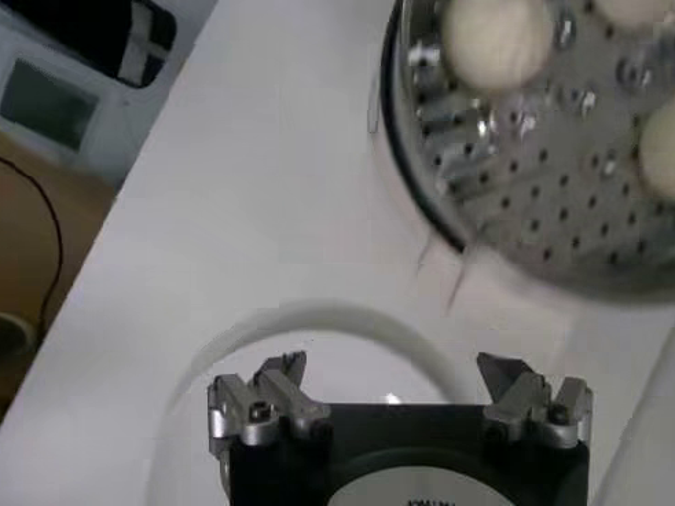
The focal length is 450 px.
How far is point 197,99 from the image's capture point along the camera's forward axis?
1.499 ft

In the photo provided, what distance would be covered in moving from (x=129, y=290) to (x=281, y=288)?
0.15 metres

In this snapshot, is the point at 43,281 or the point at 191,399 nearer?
the point at 191,399

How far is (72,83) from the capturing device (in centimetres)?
94.0

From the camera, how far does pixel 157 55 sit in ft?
3.07

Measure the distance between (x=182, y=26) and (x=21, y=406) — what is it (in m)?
0.79

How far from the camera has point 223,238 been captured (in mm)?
459

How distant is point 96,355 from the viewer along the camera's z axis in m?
0.46

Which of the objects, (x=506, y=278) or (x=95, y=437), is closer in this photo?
(x=506, y=278)

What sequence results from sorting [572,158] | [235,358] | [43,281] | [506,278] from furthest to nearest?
[43,281], [235,358], [572,158], [506,278]

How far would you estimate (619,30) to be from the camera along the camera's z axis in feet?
1.07

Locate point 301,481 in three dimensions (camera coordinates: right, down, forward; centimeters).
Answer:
(-1.0, 6.8, 13.3)

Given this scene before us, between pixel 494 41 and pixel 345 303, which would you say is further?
pixel 345 303

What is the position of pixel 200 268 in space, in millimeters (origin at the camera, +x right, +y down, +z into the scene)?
(-136, 16, 459)

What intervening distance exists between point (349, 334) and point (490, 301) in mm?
199

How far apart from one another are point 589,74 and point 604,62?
0.02 meters

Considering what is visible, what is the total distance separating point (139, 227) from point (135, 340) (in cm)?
11.1

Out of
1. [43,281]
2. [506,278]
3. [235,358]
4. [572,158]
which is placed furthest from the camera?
[43,281]

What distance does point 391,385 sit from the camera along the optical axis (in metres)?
0.46

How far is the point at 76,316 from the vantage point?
454 millimetres

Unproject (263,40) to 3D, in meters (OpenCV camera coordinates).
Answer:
(-0.074, -0.213, 0.459)

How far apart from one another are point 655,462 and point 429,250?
40.8 cm

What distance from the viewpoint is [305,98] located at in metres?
0.46
